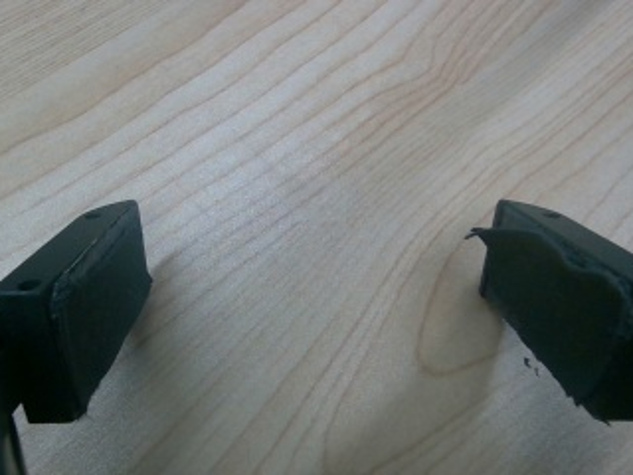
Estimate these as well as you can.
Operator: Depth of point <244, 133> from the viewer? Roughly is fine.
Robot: Roughly 12 cm.
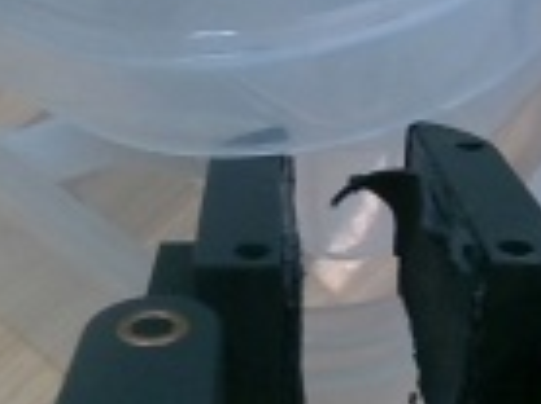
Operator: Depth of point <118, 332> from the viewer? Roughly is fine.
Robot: Roughly 8 cm.
